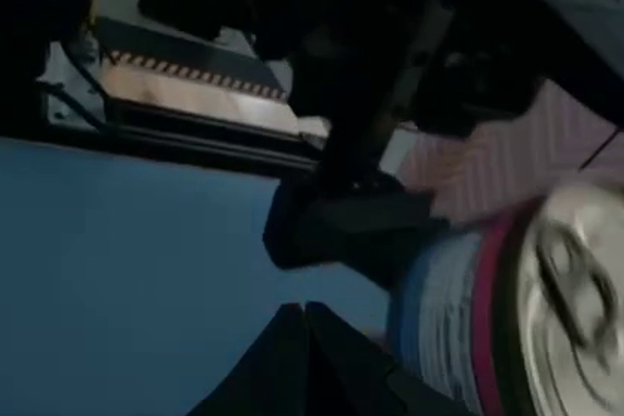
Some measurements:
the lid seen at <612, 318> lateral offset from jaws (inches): right by 3.5
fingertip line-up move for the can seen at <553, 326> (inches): right by 2.6; down by 0.3
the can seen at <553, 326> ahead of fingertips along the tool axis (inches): 0.5
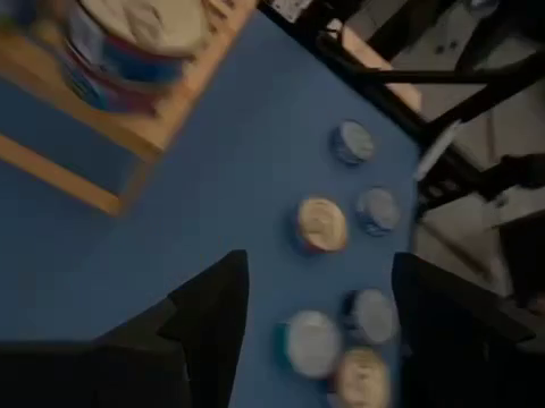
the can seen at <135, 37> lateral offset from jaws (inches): left by 4.0
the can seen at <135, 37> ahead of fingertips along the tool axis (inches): 5.4
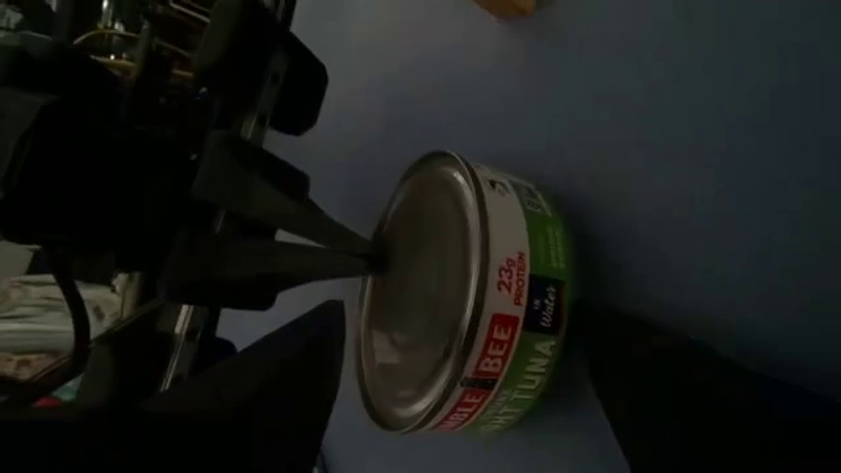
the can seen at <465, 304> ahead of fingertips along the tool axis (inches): 0.2
